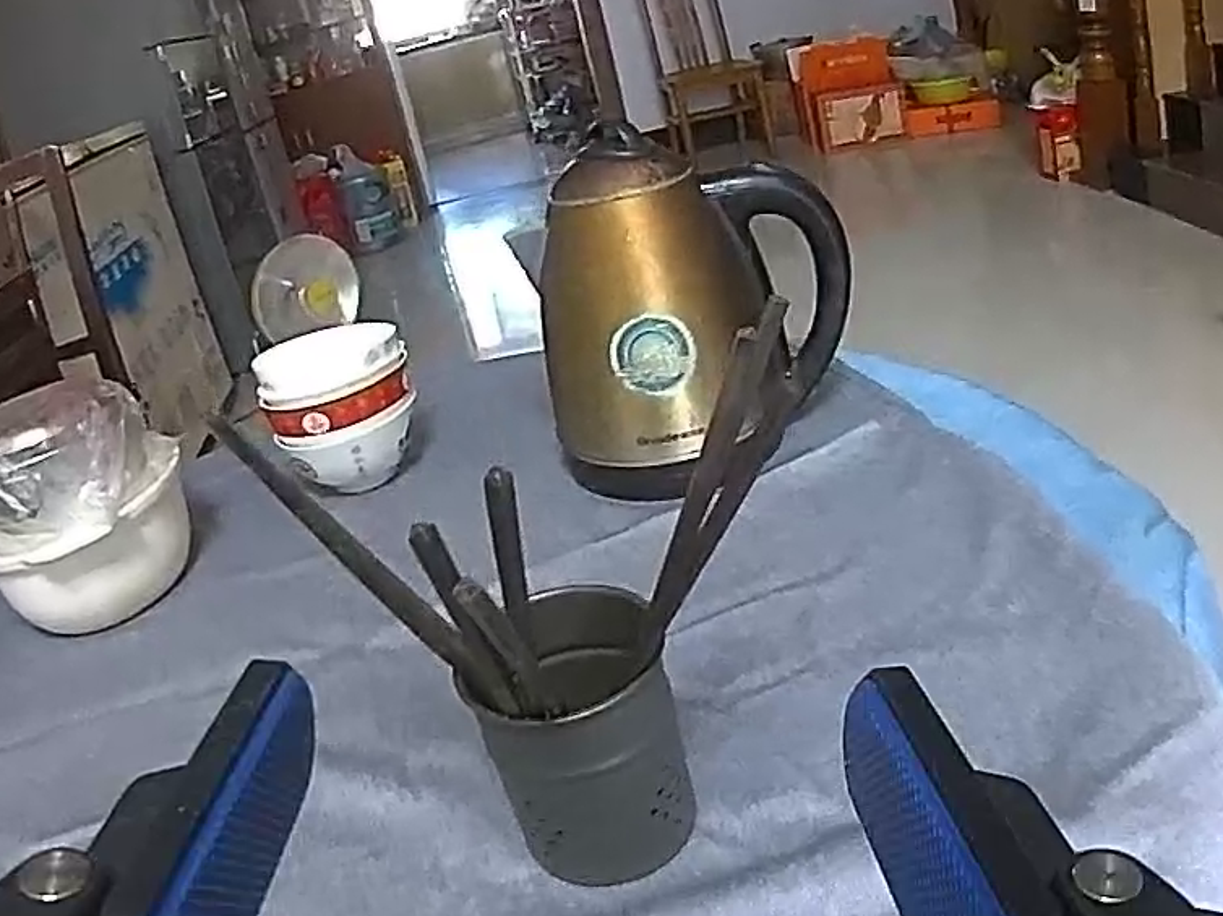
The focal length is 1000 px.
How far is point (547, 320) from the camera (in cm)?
65.5
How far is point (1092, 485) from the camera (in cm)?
52.2
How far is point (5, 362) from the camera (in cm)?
96.2
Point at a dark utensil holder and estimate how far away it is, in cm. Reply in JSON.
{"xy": [600, 793], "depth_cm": 34.9}
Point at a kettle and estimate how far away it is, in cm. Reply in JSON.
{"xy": [654, 273], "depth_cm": 60.0}
